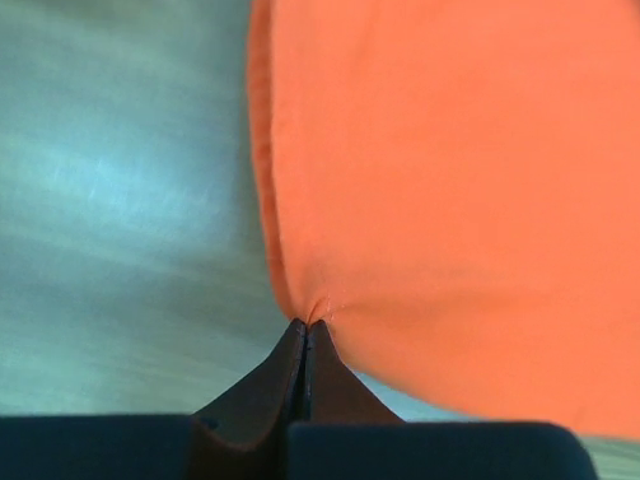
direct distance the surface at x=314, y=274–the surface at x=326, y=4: 14 centimeters
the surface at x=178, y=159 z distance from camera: 25 centimeters
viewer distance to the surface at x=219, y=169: 25 centimeters
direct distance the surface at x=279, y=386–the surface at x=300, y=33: 21 centimeters
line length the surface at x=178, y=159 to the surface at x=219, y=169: 2 centimeters
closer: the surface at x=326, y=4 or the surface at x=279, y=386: the surface at x=279, y=386
